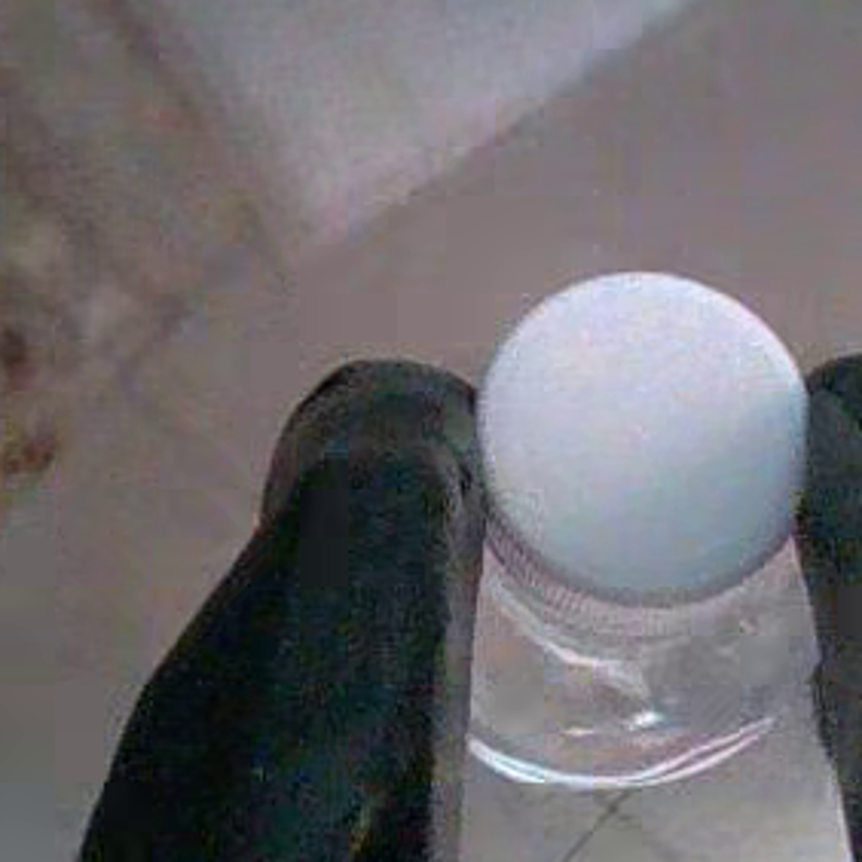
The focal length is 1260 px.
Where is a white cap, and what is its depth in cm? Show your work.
Pixel: (643, 417)
Edge pixels: (643, 273), (643, 603)
Size in pixels = 603 − 273 = 330 px
True size ≈ 2.6 cm
Distance from the camera = focal length × true size / size in pixels = 1260 × 2.6 / 330 = 9.9 cm
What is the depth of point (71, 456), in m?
0.683
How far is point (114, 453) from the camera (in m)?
0.680
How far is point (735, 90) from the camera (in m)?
0.628
